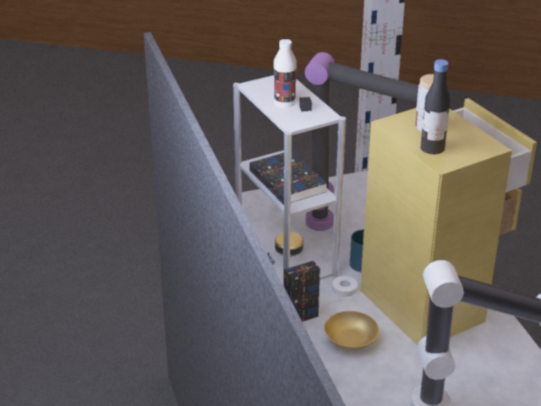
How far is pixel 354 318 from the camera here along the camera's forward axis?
110.85 inches

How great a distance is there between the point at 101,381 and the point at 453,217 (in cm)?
166.8

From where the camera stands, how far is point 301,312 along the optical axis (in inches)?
110.75

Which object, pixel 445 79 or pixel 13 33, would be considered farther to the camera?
pixel 13 33

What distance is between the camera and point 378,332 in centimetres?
274.4

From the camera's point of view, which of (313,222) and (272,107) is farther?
(313,222)

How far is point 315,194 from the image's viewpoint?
2874mm

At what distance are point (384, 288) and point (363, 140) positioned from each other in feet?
5.46

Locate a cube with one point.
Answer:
(305, 104)

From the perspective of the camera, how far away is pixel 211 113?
5295 millimetres

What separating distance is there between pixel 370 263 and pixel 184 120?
663 mm

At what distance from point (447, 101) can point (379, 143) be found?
25.4cm

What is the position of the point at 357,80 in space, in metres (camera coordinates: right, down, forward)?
(0.243, -0.339, 2.889)

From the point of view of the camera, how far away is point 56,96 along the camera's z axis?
5.44 metres

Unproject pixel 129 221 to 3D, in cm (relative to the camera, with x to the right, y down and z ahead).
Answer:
(-60.9, 7.9, 451.0)

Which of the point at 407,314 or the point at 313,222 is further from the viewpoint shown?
the point at 313,222

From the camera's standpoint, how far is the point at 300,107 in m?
2.75

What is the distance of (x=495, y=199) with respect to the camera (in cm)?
259.2
